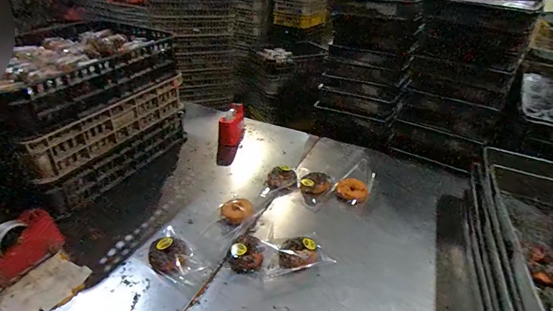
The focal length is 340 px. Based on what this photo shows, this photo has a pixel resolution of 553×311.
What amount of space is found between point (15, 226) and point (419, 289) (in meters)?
0.996

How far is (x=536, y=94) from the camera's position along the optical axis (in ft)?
4.646

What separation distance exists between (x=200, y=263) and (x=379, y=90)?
3.814 feet

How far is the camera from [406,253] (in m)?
0.950

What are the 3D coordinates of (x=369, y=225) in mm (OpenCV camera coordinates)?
(281, 211, 1019)

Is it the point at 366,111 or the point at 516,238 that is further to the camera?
the point at 366,111

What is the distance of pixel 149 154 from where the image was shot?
1231mm

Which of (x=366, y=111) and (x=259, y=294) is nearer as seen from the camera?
(x=259, y=294)

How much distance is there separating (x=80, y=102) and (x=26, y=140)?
16.8 cm

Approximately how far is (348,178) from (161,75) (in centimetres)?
72.6

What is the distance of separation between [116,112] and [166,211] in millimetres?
345

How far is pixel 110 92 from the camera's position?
1.017m

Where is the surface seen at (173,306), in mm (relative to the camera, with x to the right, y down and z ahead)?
(-235, 343, 771)

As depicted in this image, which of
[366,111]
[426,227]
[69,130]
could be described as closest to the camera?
[69,130]

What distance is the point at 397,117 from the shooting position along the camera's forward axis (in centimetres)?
157.9

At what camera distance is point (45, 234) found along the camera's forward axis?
0.847 metres

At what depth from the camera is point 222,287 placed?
2.681 feet

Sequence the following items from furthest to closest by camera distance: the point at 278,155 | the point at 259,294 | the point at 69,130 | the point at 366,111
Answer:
the point at 366,111, the point at 278,155, the point at 69,130, the point at 259,294

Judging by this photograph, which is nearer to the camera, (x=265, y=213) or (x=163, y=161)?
(x=265, y=213)

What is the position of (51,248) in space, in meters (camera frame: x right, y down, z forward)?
(-0.570, 0.234, 0.858)

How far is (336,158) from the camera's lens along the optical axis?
1310 millimetres

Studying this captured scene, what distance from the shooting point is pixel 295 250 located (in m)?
0.878

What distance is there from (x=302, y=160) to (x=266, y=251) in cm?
48.4
